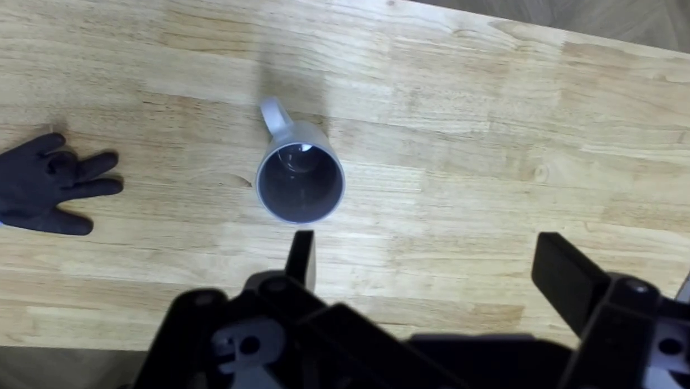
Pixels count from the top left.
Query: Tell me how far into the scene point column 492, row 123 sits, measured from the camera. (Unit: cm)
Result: Around 51.8 cm.
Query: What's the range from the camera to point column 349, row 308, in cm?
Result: Around 9.7 cm.
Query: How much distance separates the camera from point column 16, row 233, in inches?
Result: Around 20.0 in.
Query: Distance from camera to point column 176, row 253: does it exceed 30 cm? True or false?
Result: True.
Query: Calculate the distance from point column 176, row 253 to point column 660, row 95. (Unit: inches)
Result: Around 26.2 in.
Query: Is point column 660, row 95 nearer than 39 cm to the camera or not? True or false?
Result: False.
